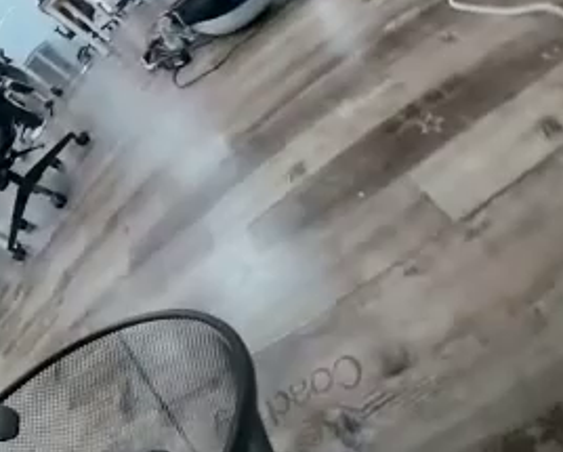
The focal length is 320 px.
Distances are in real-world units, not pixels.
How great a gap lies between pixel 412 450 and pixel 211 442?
0.825 ft

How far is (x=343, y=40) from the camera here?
65.0 centimetres

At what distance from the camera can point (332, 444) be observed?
0.28 m

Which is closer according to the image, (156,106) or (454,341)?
(454,341)

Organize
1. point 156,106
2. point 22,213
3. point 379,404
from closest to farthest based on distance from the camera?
point 379,404
point 156,106
point 22,213

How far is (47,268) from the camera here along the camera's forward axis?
0.97 meters

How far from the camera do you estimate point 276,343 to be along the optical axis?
379 millimetres

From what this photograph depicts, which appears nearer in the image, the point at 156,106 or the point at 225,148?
the point at 225,148

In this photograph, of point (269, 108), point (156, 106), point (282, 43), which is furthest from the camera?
point (156, 106)

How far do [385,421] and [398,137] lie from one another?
364 mm

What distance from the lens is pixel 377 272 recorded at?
36.7cm

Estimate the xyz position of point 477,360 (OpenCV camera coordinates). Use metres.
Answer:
(0.191, 0.117, 0.267)

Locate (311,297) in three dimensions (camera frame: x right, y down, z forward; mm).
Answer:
(39, 88, 390)

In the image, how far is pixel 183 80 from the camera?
3.335ft

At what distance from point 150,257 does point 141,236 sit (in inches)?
3.36

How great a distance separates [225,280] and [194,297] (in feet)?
0.22

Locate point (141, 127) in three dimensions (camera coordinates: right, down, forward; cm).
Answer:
(-46.5, -35.6, 102.9)

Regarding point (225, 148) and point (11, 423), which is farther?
point (225, 148)

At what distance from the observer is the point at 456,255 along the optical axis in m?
0.33

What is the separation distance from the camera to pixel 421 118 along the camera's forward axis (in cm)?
45.1

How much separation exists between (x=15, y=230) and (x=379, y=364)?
1.65 metres

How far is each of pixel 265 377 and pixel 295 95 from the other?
0.52m

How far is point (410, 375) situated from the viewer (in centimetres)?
28.9
